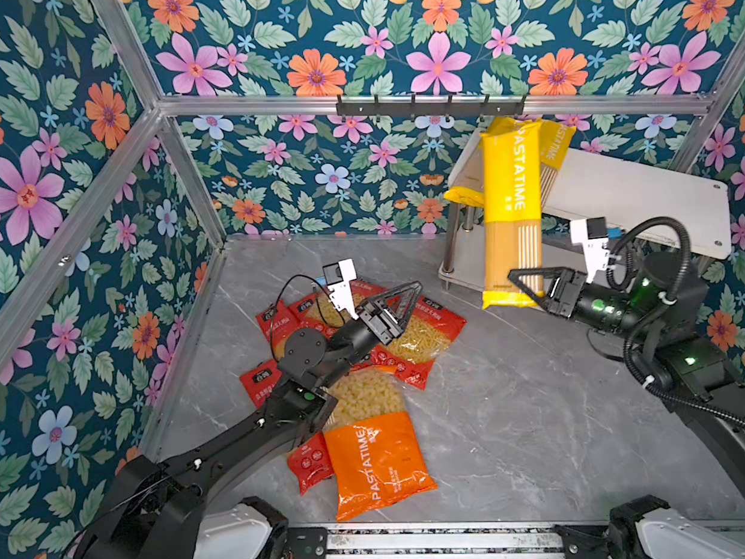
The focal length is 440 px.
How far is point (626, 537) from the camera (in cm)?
66.2
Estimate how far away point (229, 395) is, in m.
0.95
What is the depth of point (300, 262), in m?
1.19
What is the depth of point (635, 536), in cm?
64.9
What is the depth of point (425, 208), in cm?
120.1
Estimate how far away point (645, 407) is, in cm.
92.0
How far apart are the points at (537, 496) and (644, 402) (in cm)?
31.5
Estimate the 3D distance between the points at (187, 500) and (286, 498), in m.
0.44
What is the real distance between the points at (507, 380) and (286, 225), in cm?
72.8
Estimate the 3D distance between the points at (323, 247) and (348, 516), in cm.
68.4
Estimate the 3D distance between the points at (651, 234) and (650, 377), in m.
0.35
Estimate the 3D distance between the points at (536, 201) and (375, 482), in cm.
56.6
